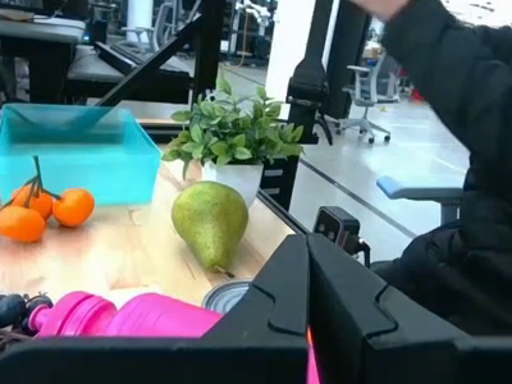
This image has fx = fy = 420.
<question>Camera-to-small orange at (73, 206) range? Round it. Write numbers in words.</question>
<answer>Forty-four centimetres.</answer>
<question>Before the grasp: does the small orange at (73, 206) fit within a 2 centimetres grip aperture?</question>
<answer>No.</answer>
